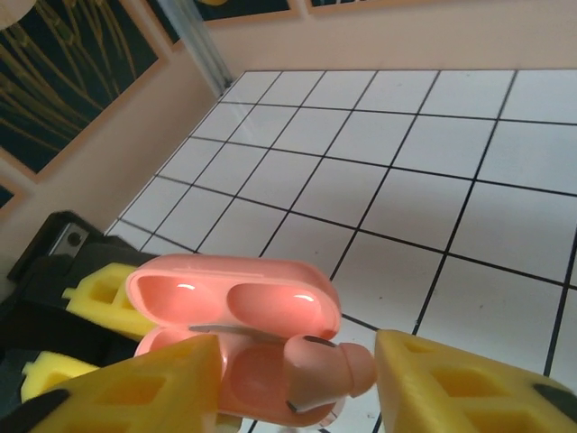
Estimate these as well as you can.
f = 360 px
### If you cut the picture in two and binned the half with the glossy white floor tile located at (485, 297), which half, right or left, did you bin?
Right.

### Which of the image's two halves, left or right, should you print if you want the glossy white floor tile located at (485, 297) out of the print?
Left.

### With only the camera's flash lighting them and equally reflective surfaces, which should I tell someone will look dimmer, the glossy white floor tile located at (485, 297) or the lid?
The glossy white floor tile.

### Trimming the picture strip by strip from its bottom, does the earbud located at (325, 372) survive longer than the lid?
No.

